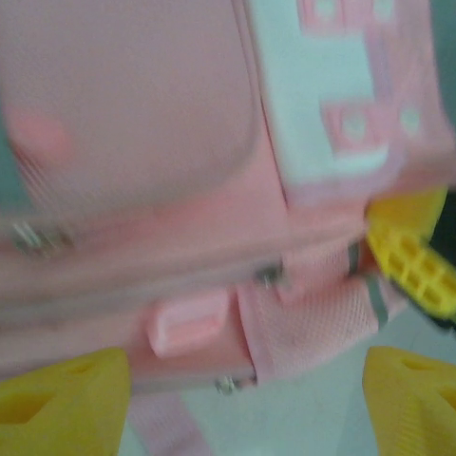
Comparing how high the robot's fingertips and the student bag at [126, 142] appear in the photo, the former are lower.
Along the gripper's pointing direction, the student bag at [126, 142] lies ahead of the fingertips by 6.9 cm.
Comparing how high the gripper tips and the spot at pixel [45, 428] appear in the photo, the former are higher.
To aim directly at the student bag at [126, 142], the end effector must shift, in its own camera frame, up.
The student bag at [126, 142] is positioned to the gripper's left.
